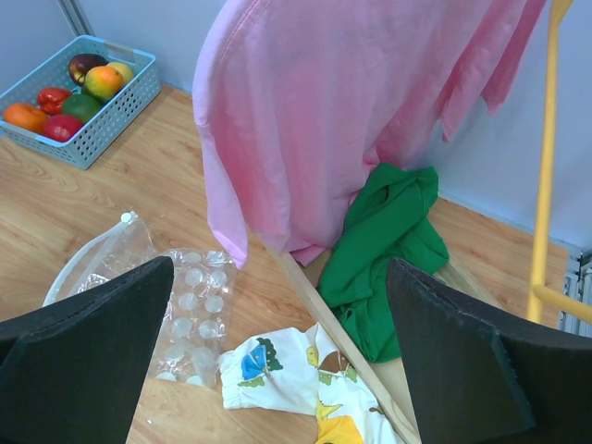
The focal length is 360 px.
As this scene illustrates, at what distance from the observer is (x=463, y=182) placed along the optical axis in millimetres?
665

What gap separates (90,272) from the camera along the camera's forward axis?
1.674 ft

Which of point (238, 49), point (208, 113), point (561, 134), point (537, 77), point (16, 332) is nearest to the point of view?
point (16, 332)

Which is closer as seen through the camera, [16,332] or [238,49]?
[16,332]

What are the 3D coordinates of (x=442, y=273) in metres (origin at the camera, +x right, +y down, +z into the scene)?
(0.243, 0.088, 0.585)

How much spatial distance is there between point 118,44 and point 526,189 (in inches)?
34.61

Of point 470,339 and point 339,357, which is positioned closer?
point 470,339

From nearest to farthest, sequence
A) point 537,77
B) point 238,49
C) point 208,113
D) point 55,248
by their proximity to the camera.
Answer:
point 238,49 < point 208,113 < point 537,77 < point 55,248

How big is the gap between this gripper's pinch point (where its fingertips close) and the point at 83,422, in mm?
82

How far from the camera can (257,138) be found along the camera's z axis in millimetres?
305

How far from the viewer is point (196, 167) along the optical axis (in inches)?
28.62

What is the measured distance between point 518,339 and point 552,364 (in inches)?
0.40

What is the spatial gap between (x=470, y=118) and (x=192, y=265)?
505 mm

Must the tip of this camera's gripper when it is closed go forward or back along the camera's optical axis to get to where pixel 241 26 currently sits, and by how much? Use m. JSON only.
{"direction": "forward", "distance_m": 0.084}

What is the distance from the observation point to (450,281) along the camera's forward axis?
0.581 metres

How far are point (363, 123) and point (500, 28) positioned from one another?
0.181 metres

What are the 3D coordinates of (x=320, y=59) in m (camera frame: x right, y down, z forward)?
(0.022, -0.128, 0.286)

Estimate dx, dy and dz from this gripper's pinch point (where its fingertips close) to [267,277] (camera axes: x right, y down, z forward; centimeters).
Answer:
(-3.6, 7.8, 45.4)

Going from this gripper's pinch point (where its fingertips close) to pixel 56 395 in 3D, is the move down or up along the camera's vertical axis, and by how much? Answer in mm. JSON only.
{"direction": "down", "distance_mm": 19}

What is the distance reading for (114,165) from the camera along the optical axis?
72.5 cm

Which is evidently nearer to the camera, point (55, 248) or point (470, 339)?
point (470, 339)

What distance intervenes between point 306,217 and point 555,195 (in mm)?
435

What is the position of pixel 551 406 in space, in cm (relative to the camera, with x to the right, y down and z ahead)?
(4.2, 3.0, 5.8)

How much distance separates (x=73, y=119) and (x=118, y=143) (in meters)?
0.091

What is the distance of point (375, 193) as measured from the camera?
0.601 m

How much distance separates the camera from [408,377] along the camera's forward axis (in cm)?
12.3

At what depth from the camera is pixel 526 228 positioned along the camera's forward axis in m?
0.665
